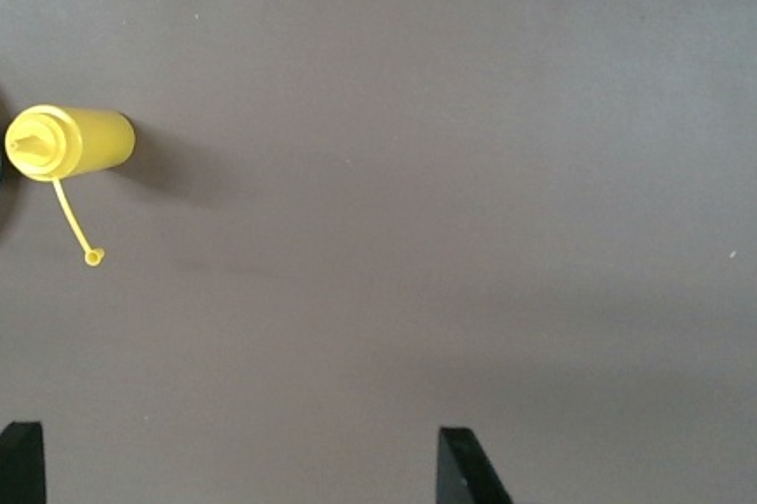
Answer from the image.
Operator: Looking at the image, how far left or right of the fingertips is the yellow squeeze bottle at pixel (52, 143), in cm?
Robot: The lateral shift required before the jaws line up with the yellow squeeze bottle at pixel (52, 143) is 13.8 centimeters left.
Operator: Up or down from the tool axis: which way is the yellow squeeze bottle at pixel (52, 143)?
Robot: For pointing at the yellow squeeze bottle at pixel (52, 143), the required vertical shift in the tool frame is up.
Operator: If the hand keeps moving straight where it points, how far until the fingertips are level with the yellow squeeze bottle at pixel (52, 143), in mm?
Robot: To be level with the yellow squeeze bottle at pixel (52, 143), the gripper must still advance 275 millimeters.
